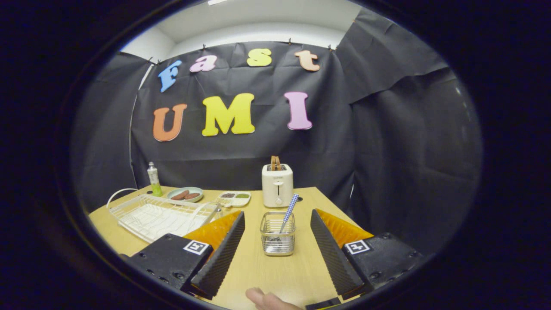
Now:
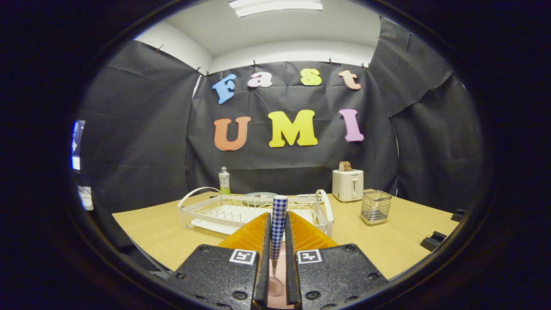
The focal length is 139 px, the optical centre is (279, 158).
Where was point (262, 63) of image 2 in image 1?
[212, 46]
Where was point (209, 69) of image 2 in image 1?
[164, 57]
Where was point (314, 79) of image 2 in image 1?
[263, 59]
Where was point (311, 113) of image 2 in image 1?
[250, 96]
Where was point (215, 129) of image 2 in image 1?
[154, 119]
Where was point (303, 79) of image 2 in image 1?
[250, 60]
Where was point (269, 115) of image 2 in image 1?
[204, 101]
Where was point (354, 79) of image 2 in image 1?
[314, 60]
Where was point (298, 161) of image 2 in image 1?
[231, 152]
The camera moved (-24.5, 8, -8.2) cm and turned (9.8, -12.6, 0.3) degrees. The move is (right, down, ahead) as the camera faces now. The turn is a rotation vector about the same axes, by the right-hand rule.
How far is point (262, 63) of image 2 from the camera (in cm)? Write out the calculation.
Match in image 1: (212, 46)
Lens distortion: too large to triangulate
Estimated depth: about 107.8 cm
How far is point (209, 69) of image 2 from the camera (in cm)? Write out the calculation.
Match in image 1: (164, 57)
Lens distortion: too large to triangulate
Estimated depth: about 118.5 cm
